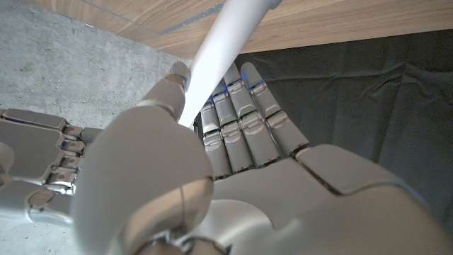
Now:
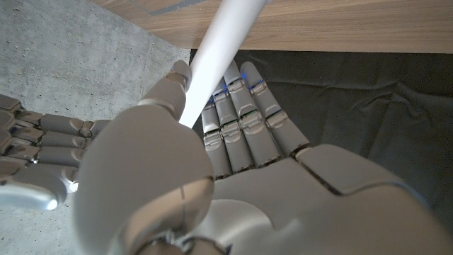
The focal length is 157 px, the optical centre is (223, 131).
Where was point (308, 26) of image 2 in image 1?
[307, 23]
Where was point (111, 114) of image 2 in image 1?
hidden
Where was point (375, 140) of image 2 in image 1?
[389, 124]
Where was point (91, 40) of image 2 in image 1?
[109, 65]
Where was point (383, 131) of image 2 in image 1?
[397, 114]
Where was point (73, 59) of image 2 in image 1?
[95, 84]
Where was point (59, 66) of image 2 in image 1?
[84, 92]
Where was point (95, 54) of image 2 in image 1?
[113, 77]
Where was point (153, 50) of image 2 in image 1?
[163, 65]
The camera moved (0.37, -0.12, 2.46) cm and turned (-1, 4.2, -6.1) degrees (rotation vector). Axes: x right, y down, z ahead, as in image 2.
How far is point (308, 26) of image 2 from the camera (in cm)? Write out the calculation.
Same point in image 1: (307, 23)
Lens distortion: small, but non-square pixels can throw off triangulation
Depth by eye ≈ 32.9 cm
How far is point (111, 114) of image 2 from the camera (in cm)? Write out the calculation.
Same point in image 1: hidden, so can't triangulate
Depth by eye ≈ 70.5 cm
